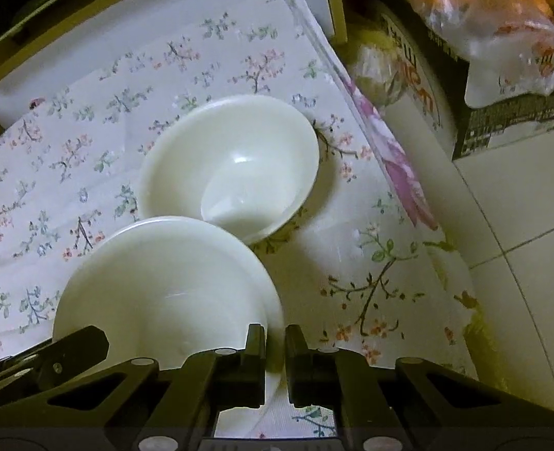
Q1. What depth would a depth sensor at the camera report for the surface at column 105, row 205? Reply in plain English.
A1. Maybe 28.0 centimeters.

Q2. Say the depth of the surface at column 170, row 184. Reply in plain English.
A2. About 24.2 centimeters from the camera.

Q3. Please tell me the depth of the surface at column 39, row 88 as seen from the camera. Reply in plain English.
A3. Maybe 38.3 centimeters.

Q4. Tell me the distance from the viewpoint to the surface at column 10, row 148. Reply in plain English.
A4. Around 35.7 centimeters.

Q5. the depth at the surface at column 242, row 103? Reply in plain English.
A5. Approximately 23.9 centimeters.

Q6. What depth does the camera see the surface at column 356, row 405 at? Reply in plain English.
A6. The surface at column 356, row 405 sits about 6.6 centimeters away.

